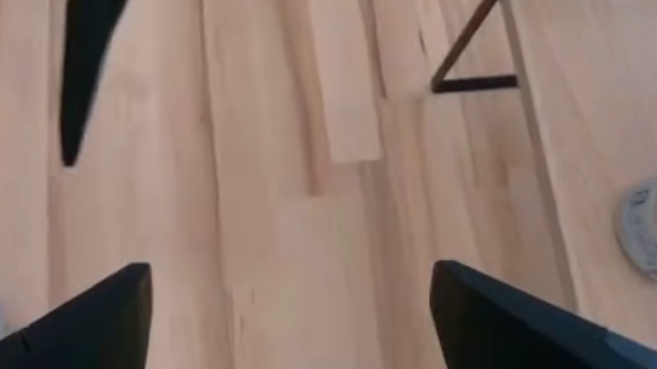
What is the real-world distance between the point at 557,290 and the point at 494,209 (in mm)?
75

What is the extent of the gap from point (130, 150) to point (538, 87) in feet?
0.990

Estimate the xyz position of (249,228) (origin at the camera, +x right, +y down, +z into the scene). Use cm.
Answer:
(-6.3, 3.5, 43.9)

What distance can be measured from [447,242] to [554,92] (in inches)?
6.31

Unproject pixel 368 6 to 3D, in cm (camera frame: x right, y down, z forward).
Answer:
(3.3, -15.6, 50.1)

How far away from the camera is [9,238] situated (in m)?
0.415

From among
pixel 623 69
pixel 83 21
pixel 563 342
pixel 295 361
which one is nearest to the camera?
pixel 563 342

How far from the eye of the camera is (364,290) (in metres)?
0.436

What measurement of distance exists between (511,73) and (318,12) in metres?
0.171

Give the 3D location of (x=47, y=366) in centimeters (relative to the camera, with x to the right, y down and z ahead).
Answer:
(-3.3, 2.1, 6.1)

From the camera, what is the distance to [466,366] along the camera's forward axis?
0.098 metres

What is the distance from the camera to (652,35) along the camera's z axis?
344 millimetres

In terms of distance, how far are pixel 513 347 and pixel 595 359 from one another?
1.4 centimetres

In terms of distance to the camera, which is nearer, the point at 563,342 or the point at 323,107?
the point at 563,342

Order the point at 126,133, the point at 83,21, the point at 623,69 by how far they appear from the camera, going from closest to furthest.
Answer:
1. the point at 83,21
2. the point at 623,69
3. the point at 126,133

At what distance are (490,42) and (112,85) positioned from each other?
32.5cm

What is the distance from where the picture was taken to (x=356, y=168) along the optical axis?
461 millimetres

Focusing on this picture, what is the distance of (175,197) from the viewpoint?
1.439 ft

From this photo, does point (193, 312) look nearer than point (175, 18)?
Yes

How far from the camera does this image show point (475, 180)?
0.469 m

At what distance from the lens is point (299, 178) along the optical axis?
0.454 metres

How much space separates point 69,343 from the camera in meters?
0.067

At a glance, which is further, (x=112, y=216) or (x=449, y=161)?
(x=449, y=161)
